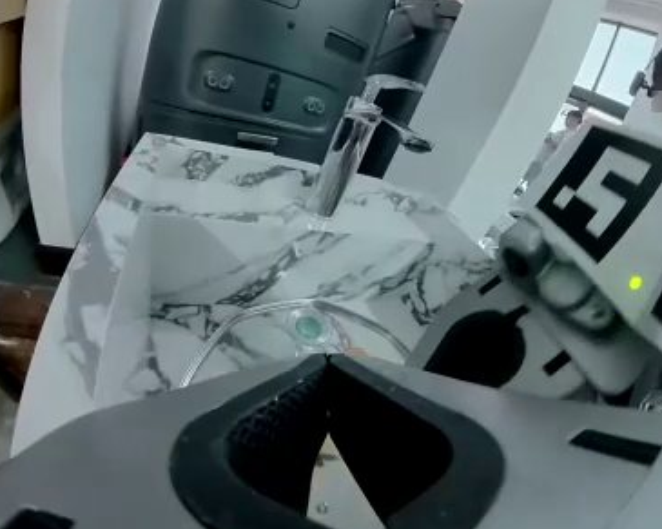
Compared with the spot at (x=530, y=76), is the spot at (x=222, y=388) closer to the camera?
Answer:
Yep
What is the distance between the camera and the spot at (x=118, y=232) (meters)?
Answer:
0.142 metres
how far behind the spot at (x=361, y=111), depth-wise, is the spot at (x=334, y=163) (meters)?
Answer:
0.041 metres
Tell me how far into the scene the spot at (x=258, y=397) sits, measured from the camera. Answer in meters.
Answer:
0.078 metres
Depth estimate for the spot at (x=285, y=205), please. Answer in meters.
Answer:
0.330 metres
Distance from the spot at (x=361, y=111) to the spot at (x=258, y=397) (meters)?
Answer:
0.276 metres
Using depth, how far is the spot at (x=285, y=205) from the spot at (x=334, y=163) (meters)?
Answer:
0.080 metres
